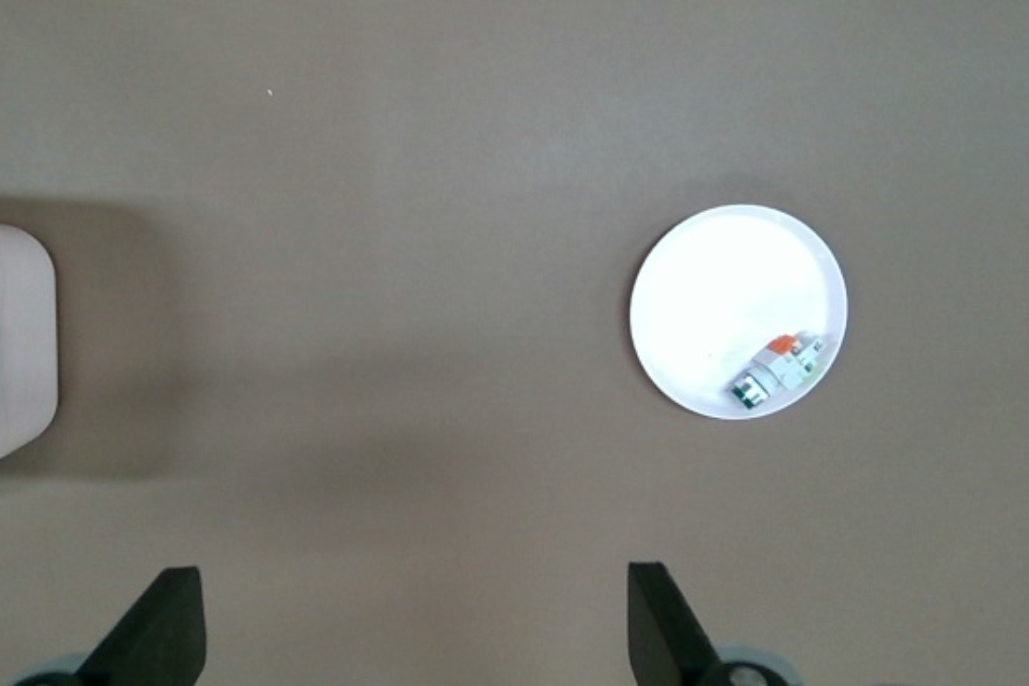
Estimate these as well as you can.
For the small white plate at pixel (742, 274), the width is 18 cm.
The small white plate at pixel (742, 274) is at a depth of 62 cm.
